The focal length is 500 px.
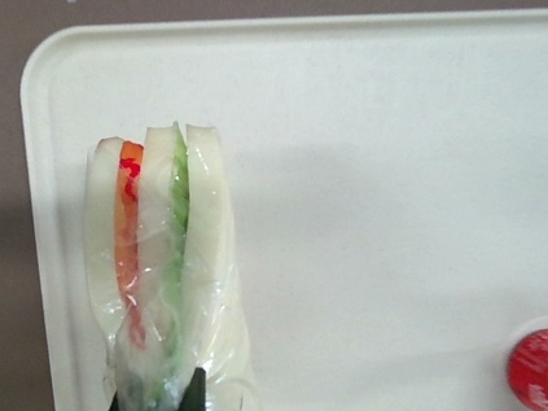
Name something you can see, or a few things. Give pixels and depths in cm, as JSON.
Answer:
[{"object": "wrapped sandwich", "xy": [158, 230], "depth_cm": 17.0}]

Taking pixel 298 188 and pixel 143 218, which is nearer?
pixel 143 218

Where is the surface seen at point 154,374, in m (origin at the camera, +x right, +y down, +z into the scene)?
(-0.036, 0.050, 0.146)

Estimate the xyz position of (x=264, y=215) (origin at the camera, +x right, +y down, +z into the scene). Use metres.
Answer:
(-0.005, 0.006, 0.278)

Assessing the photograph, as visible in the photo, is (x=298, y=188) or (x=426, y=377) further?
(x=426, y=377)

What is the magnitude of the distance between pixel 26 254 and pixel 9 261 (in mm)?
10

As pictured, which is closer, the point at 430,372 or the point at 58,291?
the point at 58,291

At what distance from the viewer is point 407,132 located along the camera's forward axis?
282 millimetres

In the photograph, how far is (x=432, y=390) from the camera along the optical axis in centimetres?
30.1

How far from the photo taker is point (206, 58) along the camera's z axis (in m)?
0.27

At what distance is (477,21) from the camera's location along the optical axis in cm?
28.0

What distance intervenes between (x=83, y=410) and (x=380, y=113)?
23.6 centimetres

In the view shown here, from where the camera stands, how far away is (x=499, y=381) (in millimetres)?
305

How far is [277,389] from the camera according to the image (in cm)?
29.0

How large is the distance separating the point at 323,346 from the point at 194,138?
0.16 m

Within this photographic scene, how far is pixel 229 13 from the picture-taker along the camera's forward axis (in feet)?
0.87

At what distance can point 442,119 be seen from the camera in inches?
11.17

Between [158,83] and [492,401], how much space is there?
267 millimetres
